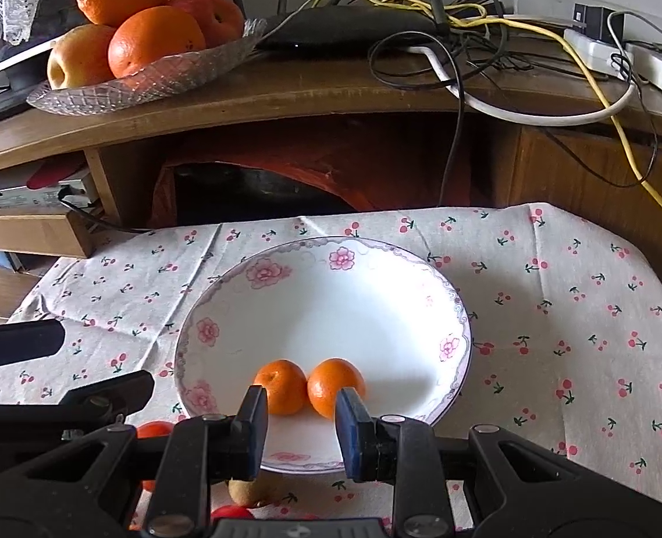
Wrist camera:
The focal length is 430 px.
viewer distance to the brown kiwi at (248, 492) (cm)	19.8
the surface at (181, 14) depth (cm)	30.3
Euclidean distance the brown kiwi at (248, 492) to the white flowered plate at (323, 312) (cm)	14.5
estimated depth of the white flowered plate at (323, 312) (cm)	31.1
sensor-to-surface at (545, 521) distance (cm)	5.3
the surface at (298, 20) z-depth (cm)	43.4
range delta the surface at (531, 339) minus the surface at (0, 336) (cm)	13.3
